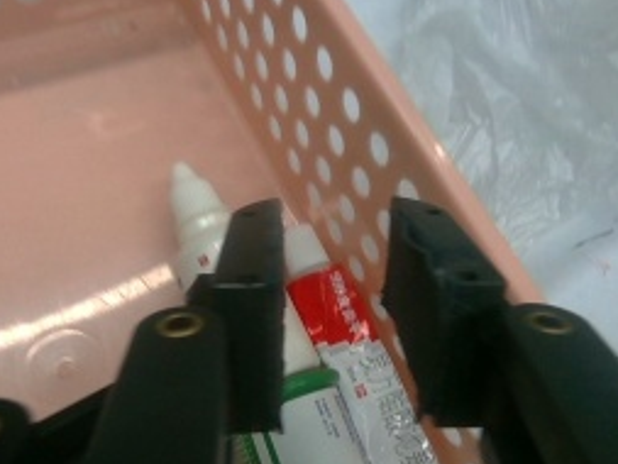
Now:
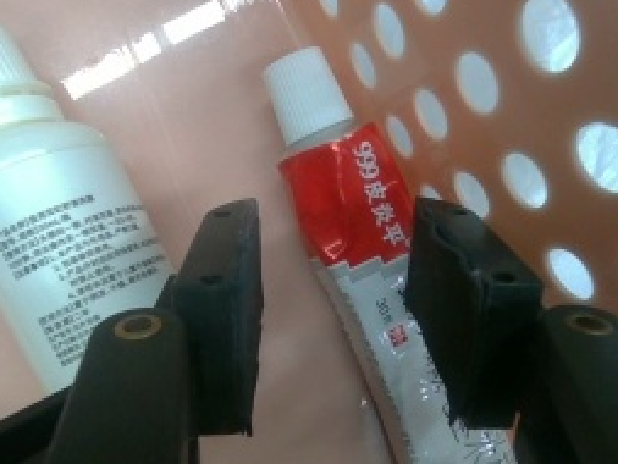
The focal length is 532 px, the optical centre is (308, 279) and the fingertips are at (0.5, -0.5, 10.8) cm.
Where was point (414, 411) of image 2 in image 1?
[374, 444]
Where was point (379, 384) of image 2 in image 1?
[350, 426]
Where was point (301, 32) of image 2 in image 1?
[299, 219]
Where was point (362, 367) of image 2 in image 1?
[338, 418]
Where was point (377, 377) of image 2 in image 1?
[348, 421]
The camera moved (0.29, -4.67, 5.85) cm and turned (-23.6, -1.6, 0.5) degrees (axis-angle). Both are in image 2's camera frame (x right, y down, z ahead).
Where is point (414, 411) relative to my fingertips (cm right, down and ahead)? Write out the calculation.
In image 1: (374, 444)
Lens distortion: small
With the camera's turn undone = (374, 444) rotated by (23.6, 1.6, -0.5) degrees = (387, 219)
Parallax in y = 219 - 411 = -192 px
Pixels from centre = 219 - 279 = -60 px
Depth = (focal length * move down - pixels from centre * move ahead) / parallax = (532 * (-4.67) - (-60) * 5.85) / (-192) = (-2484.44 - (-351)) / (-192) = -2133.44 / (-192) = 11.1 cm
Right of the camera = (x - centre x) * depth / focal length = (414 - 308) * 11.1 / 532 = 2.2 cm
Down from the camera = (y - centre y) * depth / focal length = (411 - 279) * 11.1 / 532 = 2.8 cm
From the fingertips = (right, down, depth) - fingertips = (2.2, 2.8, 11.1) - (0.5, -0.5, 10.8) = (1.7, 3.3, 0.3) cm
Between the fingers? no
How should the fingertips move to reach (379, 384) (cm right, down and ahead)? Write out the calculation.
In image 1: (350, 426)
Lens distortion: small
With the camera's turn undone = (350, 426) rotated by (23.6, 1.6, -0.5) degrees = (364, 202)
Parallax in y = 202 - 384 = -182 px
Pixels from centre = 202 - 279 = -77 px
Depth = (focal length * move down - pixels from centre * move ahead) / parallax = (532 * (-4.67) - (-77) * 5.85) / (-182) = (-2484.44 - (-450.45)) / (-182) = -2033.99 / (-182) = 11.2 cm
Right of the camera = (x - centre x) * depth / focal length = (379 - 308) * 11.2 / 532 = 1.5 cm
Down from the camera = (y - centre y) * depth / focal length = (384 - 279) * 11.2 / 532 = 2.2 cm
From the fingertips = (right, down, depth) - fingertips = (1.5, 2.2, 11.2) - (0.5, -0.5, 10.8) = (1.0, 2.7, 0.4) cm
Between the fingers? no
